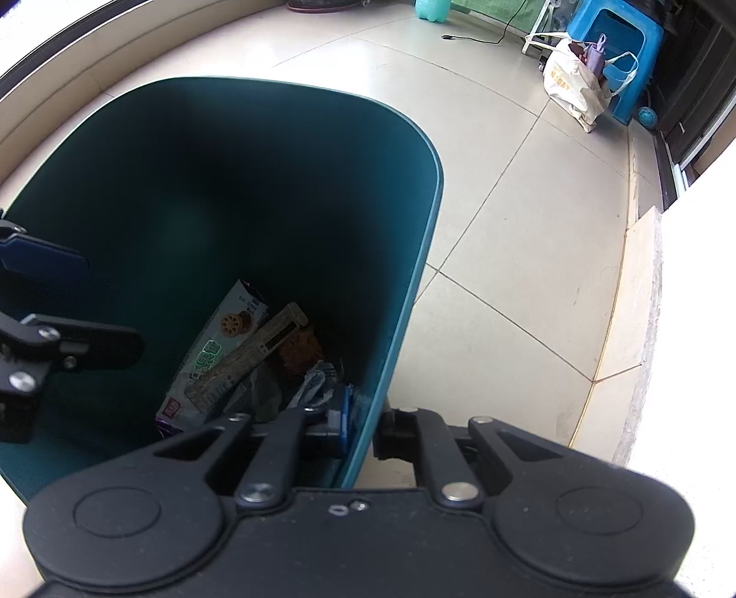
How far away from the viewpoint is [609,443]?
0.30m

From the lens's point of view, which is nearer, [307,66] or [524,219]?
[524,219]

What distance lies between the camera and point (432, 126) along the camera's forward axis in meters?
0.57

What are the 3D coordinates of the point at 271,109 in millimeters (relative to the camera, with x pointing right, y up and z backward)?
(-52, 119, -164)

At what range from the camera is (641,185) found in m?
0.55

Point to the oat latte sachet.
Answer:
(251, 354)

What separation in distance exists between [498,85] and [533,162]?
0.32m

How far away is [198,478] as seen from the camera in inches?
2.30

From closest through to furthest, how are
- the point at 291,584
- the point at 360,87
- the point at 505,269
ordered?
the point at 291,584 < the point at 505,269 < the point at 360,87

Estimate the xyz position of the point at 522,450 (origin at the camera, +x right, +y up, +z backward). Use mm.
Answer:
(40, -33, -75)

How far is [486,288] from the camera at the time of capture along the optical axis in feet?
1.45

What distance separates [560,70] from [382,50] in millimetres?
486

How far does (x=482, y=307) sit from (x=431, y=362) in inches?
4.18

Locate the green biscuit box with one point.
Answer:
(216, 354)

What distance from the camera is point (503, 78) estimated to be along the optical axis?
0.71m

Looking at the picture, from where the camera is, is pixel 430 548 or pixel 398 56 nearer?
pixel 430 548

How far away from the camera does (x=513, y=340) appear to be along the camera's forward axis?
41.5cm

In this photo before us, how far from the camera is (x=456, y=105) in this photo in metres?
0.61

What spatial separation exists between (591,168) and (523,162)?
0.22 meters
